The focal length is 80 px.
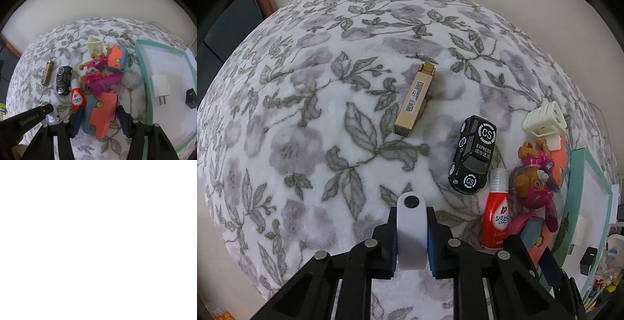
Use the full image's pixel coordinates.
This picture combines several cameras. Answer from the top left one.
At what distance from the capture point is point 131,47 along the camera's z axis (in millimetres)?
178

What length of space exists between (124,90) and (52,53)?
27.1cm

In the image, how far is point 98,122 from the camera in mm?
96

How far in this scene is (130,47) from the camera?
0.180 metres

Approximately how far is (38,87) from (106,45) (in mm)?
238

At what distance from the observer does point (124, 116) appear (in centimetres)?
8.3

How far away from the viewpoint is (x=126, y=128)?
68 mm

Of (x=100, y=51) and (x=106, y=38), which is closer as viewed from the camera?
(x=100, y=51)

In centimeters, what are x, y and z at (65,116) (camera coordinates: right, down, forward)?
(-7.7, 6.6, 14.7)

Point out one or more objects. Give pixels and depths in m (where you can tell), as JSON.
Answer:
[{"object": "teal tray", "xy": [141, 59], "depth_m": 0.137}, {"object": "black adapter", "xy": [190, 98]}, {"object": "cream basket", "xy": [96, 46], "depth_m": 0.151}, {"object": "white charger", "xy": [160, 86], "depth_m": 0.108}]

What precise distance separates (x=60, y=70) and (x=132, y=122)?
0.170 metres

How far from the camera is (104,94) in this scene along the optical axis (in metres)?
0.107

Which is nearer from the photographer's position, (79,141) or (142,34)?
(79,141)

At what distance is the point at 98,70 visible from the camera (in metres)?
0.140

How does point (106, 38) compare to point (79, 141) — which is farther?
point (106, 38)

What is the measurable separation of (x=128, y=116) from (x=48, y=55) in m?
0.302

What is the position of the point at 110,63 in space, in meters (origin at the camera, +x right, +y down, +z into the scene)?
(0.022, -0.046, 0.147)

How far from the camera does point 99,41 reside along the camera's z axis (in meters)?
0.138
